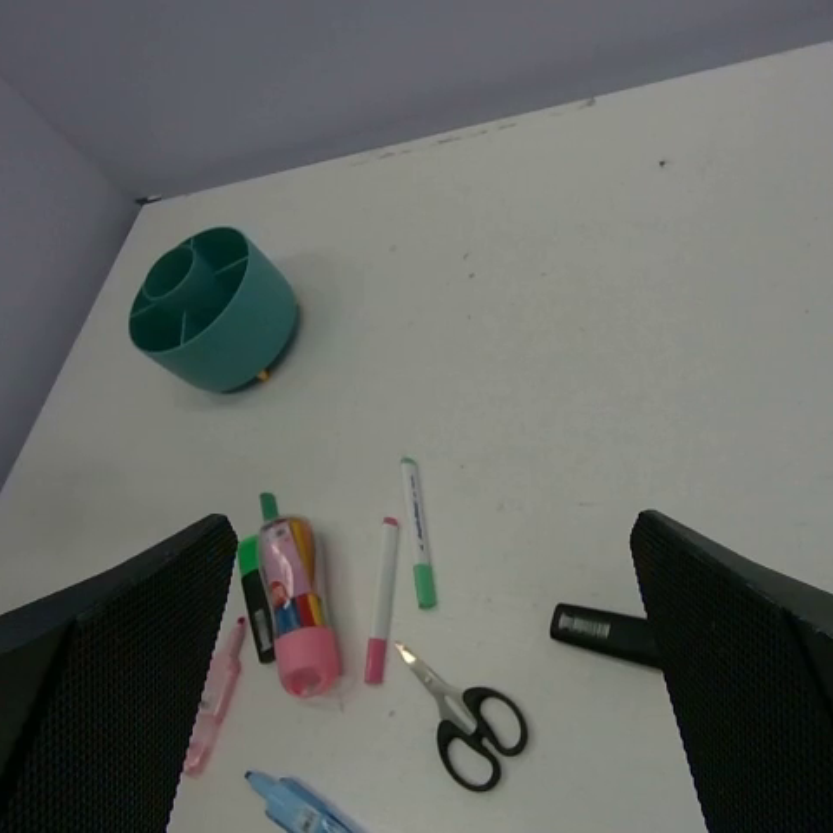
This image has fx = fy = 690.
Distance from the end of the fingers to the pink highlighter seen at (223,675), please. (in cm) Leave out the unit.
Answer: 44.9
Distance from the end of the fingers to the blue marker seen at (295,807), please. (in cm) Leave out the unit.
Answer: 39.2
